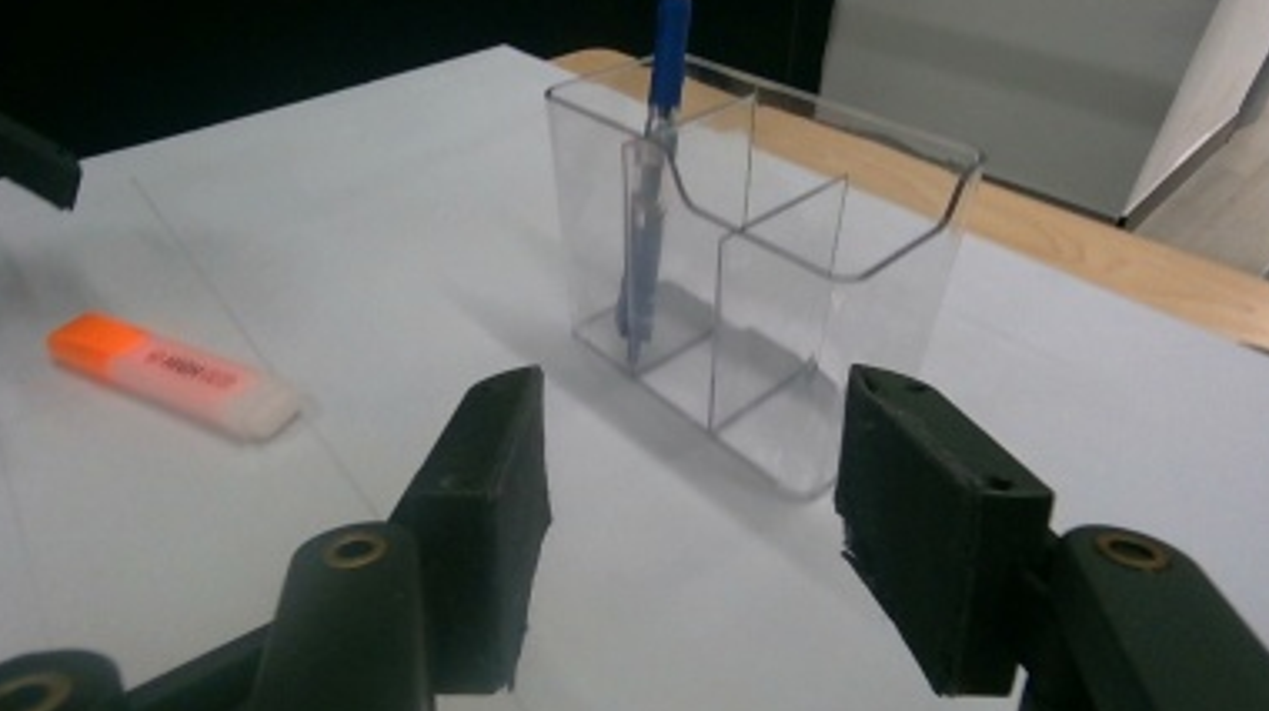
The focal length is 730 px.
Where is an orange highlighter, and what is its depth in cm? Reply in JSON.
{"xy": [171, 378], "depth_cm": 27.0}
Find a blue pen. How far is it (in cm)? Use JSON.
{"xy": [649, 168], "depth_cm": 21.6}
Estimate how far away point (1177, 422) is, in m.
0.26
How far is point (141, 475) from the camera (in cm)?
25.1
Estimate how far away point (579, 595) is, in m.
0.21
